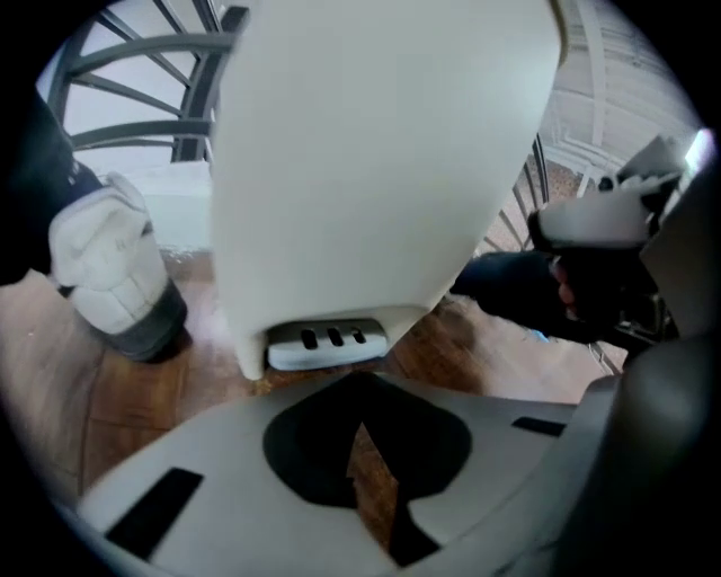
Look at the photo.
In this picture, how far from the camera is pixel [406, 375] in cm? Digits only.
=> 23.1
